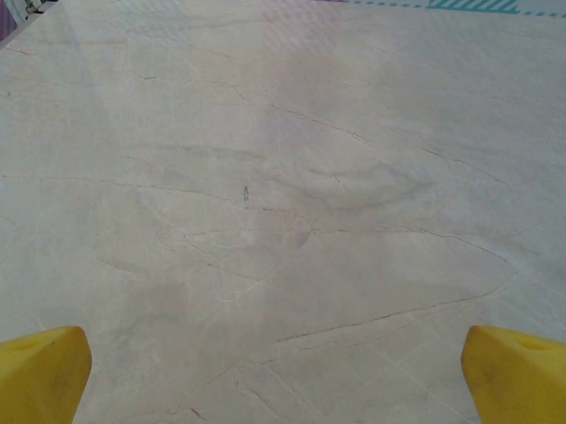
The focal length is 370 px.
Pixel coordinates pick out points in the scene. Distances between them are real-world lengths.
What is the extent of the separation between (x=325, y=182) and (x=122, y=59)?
0.196 meters

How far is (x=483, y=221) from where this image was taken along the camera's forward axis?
0.195 metres

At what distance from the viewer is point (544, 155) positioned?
0.753ft

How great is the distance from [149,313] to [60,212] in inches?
3.14

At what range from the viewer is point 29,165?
0.683 ft

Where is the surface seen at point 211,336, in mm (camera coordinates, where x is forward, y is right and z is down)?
(151, -29, 51)

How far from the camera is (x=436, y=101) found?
0.857 ft

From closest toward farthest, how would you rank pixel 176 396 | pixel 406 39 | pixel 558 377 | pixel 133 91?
pixel 558 377 < pixel 176 396 < pixel 133 91 < pixel 406 39

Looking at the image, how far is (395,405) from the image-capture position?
138 mm

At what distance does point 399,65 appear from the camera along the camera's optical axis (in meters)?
0.291

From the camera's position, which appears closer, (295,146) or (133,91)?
(295,146)

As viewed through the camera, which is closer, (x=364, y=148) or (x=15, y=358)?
(x=15, y=358)

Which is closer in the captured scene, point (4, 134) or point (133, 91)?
point (4, 134)

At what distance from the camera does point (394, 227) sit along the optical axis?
19.0cm

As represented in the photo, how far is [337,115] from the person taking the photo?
0.247 meters

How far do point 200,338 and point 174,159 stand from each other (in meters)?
0.110

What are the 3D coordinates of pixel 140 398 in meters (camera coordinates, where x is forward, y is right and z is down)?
(0.136, -0.053, 0.069)

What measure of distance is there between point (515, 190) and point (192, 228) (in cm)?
17.9

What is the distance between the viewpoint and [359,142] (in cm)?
23.1

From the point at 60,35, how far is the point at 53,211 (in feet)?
0.667

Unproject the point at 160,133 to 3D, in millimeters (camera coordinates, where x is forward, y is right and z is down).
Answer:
(230, -77, -49)

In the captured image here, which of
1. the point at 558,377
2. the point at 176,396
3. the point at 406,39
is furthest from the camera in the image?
the point at 406,39

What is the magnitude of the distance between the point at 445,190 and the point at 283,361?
130 millimetres
